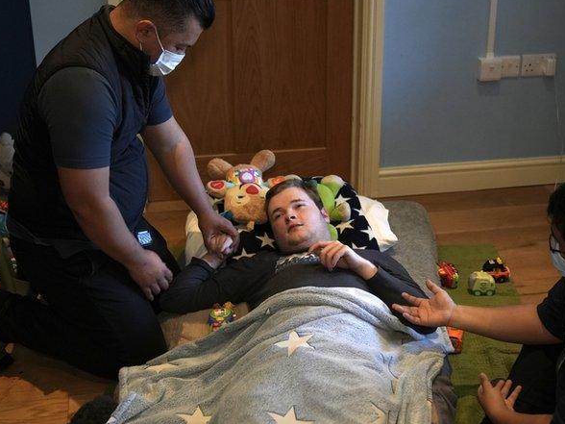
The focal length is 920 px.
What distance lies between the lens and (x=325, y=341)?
6.76 feet

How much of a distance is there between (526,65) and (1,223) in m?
1.99

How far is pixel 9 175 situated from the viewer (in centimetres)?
342

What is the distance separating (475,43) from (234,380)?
73.5 inches

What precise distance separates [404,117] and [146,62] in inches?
57.9

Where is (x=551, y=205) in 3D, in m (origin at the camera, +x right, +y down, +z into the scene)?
(0.52, -0.01, 1.74)

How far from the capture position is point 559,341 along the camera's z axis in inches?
79.7

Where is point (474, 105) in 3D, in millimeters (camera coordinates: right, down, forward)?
(744, -414, 3512)

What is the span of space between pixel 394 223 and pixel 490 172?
76cm

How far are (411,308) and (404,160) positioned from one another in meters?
1.43

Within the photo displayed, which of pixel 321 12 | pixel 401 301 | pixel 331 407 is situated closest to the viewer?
pixel 331 407

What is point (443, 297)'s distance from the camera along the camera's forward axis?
216cm

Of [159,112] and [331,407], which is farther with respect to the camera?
[159,112]

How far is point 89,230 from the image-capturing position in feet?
7.49

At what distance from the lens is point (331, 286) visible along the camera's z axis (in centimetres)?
227

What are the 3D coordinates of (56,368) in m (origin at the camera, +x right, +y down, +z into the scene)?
(-0.63, 0.44, 2.62)

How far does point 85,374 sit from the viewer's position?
259cm

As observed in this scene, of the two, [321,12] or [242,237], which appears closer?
[242,237]

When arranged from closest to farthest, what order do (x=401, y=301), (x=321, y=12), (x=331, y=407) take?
(x=331, y=407), (x=401, y=301), (x=321, y=12)

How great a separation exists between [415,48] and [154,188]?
1.12m

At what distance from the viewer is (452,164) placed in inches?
142

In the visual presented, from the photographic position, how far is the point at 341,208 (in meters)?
2.77

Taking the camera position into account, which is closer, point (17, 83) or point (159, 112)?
point (159, 112)
